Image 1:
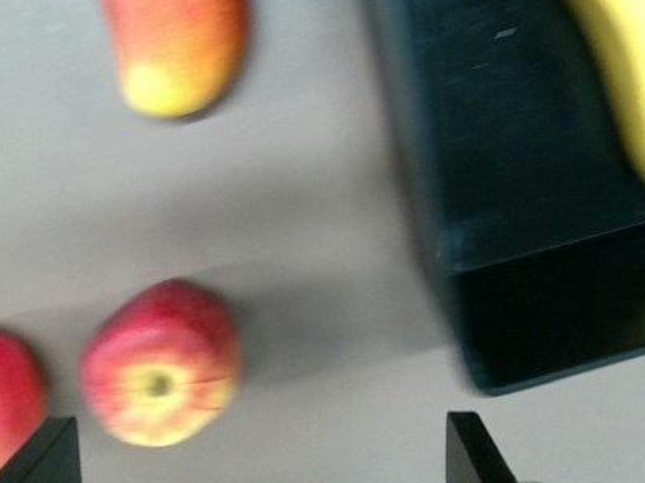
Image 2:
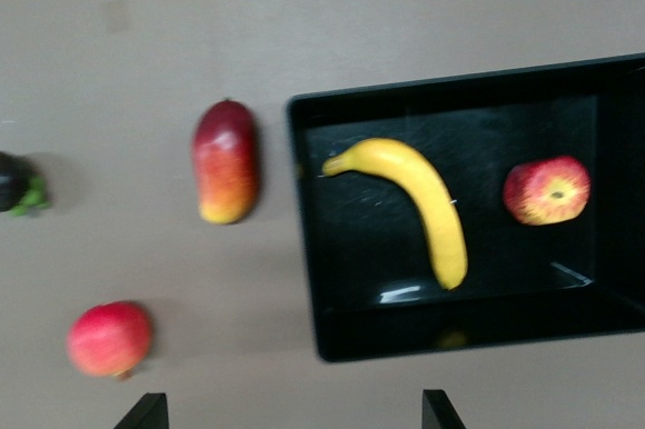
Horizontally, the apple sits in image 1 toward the left.
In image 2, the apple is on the right.
